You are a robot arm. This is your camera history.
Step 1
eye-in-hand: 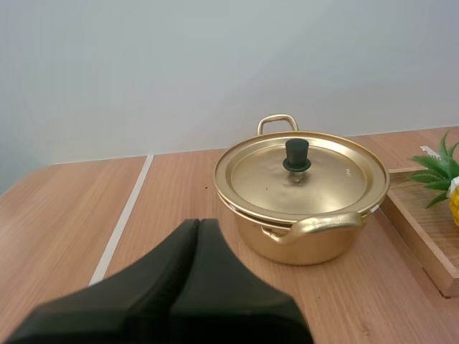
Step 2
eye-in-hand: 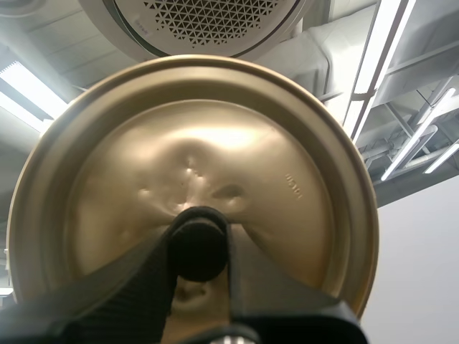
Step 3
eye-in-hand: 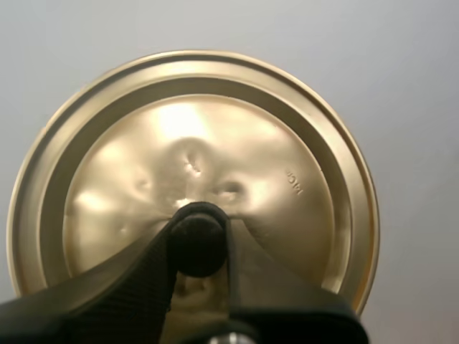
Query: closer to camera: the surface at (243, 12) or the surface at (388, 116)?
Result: The surface at (243, 12).
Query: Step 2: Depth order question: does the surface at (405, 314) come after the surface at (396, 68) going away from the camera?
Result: Nope.
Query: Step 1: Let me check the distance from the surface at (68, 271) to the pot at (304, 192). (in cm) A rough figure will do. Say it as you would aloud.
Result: Twenty-six centimetres.
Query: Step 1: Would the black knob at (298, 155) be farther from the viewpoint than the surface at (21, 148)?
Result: Nope.
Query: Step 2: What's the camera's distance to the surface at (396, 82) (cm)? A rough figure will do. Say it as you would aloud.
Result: Two hundred sixty-six centimetres.
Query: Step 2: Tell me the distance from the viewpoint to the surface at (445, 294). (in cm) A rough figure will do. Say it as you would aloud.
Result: Thirty-eight centimetres.
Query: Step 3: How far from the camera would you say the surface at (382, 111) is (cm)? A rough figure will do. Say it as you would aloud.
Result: Thirty-six centimetres.
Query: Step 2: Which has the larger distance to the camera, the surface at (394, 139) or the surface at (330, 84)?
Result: The surface at (394, 139).
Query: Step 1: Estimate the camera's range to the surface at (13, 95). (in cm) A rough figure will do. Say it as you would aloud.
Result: Forty-four centimetres.
